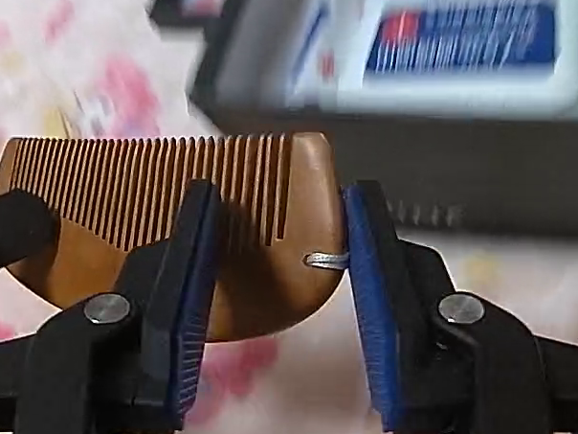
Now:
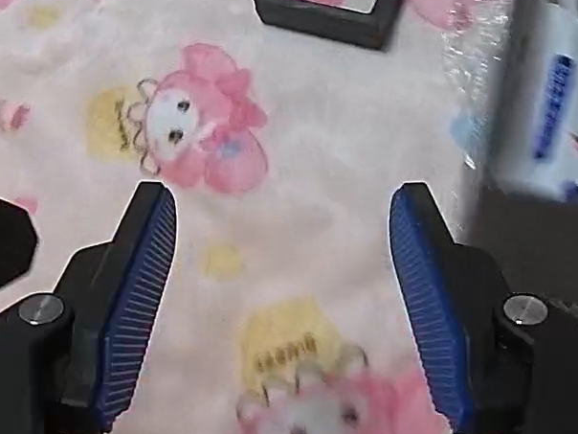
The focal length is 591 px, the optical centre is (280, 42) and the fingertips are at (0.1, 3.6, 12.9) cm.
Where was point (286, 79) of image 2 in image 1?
[172, 71]
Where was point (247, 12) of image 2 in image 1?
[147, 27]
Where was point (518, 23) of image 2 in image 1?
out of view
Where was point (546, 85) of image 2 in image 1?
[307, 27]
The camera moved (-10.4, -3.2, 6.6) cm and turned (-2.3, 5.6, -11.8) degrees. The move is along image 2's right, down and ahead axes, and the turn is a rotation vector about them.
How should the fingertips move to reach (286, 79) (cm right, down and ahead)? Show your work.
Same point in image 1: (172, 71)
Lens distortion: small
Corrected for the turn = (172, 71) rotated by (2.3, -5.6, 11.8) degrees = (110, 19)
Parallax in x = 110 − 286 = -176 px
Pixels from centre = 110 − 280 = -170 px
Depth = (focal length × move right − pixels from centre × move ahead) ÷ parallax = (591 × (-10.4) − (-170) × 6.6) ÷ (-176) = (-6146.4 − (-1122)) ÷ (-176) = -5024.4 ÷ (-176) = 28.5 cm
Right of the camera = (x − centre x) × depth ÷ focal length = (286 − 280) × 28.5 ÷ 591 = 0.3 cm
Down from the camera = (y − centre y) × depth ÷ focal length = (79 − 42) × 28.5 ÷ 591 = 1.8 cm
From the fingertips = (right, down, depth) − fingertips = (0.3, 1.8, 28.5) − (0.1, 3.6, 12.9) = (0.2, -1.8, 15.6) cm
Between the fingers? no
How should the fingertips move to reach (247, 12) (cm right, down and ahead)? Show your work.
Same point in image 1: (147, 27)
Lens distortion: small
Corrected for the turn = (147, 27) rotated by (2.3, -5.6, 11.8) degrees = (93, -31)
Parallax in x = 93 − 247 = -154 px
Pixels from centre = 93 − 280 = -187 px
Depth = (focal length × move right − pixels from centre × move ahead) ÷ parallax = (591 × (-10.4) − (-187) × 6.6) ÷ (-154) = (-6146.4 − (-1234.2)) ÷ (-154) = -4912.2 ÷ (-154) = 31.9 cm
Right of the camera = (x − centre x) × depth ÷ focal length = (247 − 280) × 31.9 ÷ 591 = -1.8 cm
Down from the camera = (y − centre y) × depth ÷ focal length = (12 − 42) × 31.9 ÷ 591 = -1.6 cm
From the fingertips = (right, down, depth) − fingertips = (-1.8, -1.6, 31.9) − (0.1, 3.6, 12.9) = (-1.9, -5.2, 19.0) cm
Between the fingers? no
